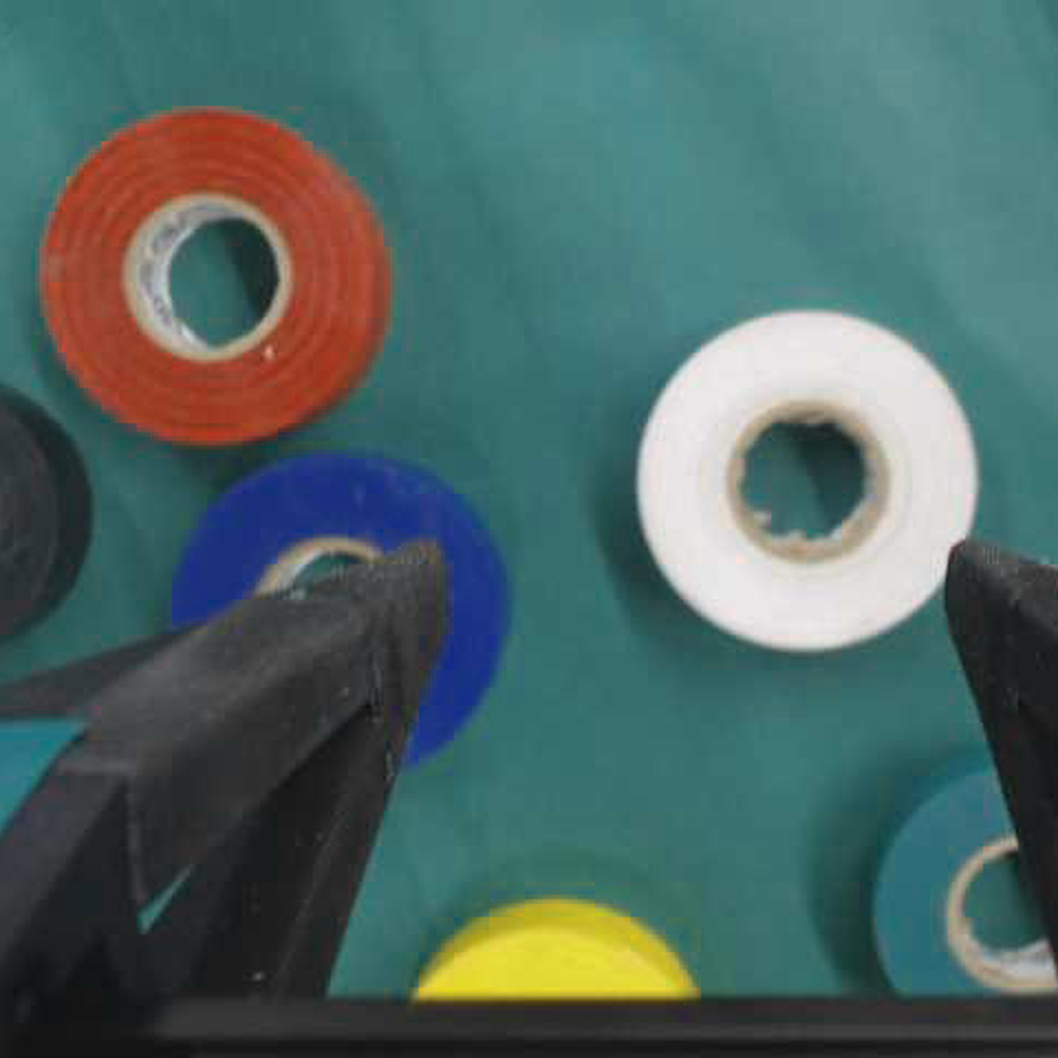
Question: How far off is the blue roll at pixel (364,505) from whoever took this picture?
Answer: 31.8 cm, roughly.

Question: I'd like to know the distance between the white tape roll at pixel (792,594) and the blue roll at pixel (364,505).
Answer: Straight line: 9.9 cm.

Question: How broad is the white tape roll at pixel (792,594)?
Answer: Best guess: 7.6 cm.

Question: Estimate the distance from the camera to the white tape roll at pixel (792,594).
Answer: Close to 31.9 cm.

